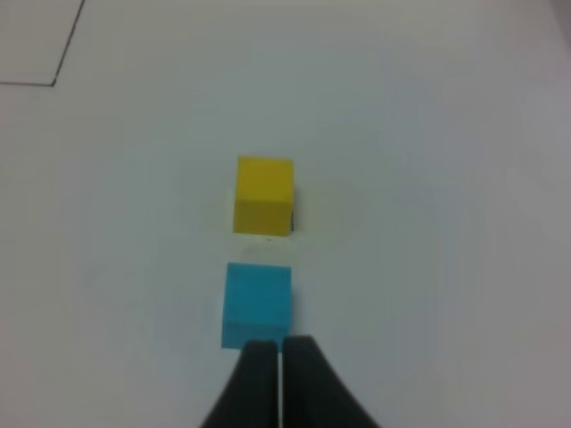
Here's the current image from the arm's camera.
1. camera frame: the location of the blue cube near 257,305 relative to the yellow cube near 264,204, as left/right, up/down, forward/back distances? Use centimetres.
0.5 cm to the left, 6.0 cm down, 5.0 cm back.
2. Does the yellow cube near 264,204 measure narrower than 9 cm? Yes or no?
Yes.
